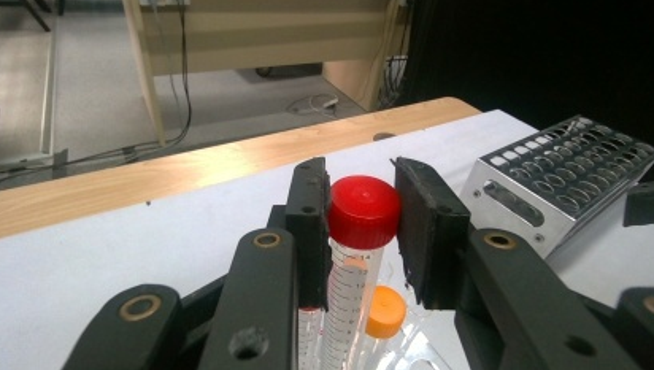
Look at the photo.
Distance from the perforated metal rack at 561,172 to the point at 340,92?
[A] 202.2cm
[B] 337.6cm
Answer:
A
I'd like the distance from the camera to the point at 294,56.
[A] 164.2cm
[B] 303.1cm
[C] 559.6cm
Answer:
A
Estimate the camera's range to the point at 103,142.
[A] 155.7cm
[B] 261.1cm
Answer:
A
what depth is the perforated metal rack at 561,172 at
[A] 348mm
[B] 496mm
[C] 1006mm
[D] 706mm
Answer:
A
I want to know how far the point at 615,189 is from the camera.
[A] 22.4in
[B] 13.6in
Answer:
B
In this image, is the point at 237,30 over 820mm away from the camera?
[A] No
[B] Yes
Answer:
B
